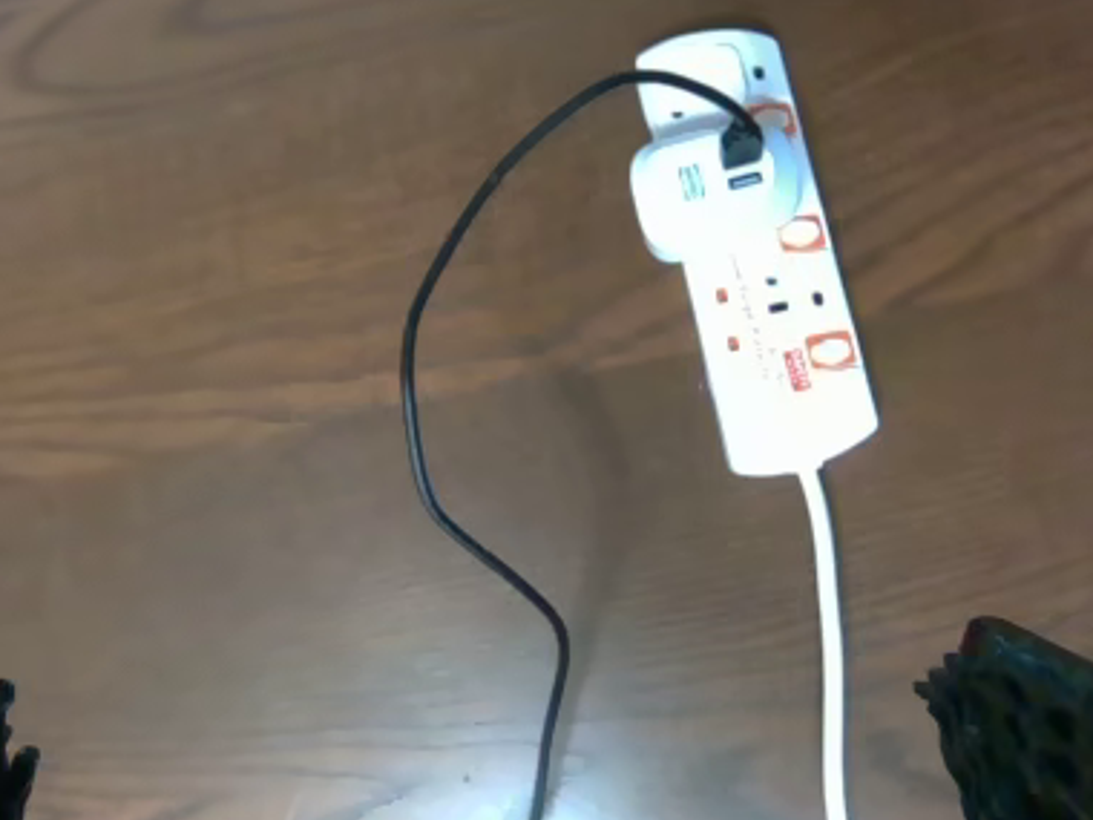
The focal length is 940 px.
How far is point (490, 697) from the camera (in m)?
0.449
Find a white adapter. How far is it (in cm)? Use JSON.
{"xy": [729, 199], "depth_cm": 39.1}
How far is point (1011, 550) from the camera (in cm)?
40.3
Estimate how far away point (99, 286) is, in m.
0.528
